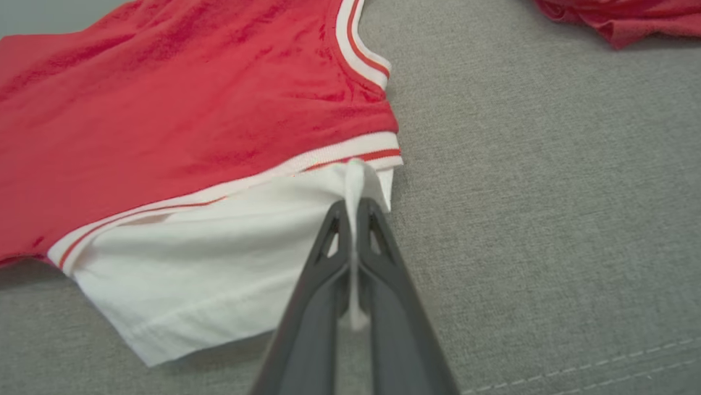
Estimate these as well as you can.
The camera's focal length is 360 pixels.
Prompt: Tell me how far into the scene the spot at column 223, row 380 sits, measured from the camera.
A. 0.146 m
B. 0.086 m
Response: A

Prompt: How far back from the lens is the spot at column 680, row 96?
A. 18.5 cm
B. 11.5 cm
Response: A

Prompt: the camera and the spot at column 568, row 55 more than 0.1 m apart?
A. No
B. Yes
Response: B

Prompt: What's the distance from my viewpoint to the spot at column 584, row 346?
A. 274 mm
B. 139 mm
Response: B

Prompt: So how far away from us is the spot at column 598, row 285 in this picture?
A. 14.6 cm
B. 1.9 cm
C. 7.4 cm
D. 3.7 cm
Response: A

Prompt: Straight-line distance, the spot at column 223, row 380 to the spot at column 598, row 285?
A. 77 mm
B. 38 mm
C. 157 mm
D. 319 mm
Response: C

